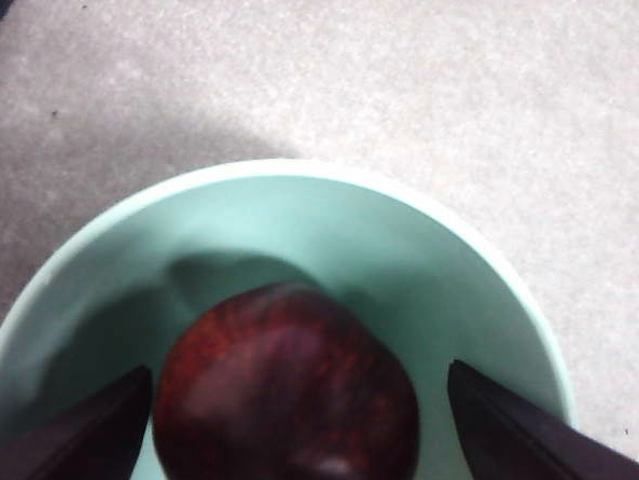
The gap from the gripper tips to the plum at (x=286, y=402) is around 2.8 cm.
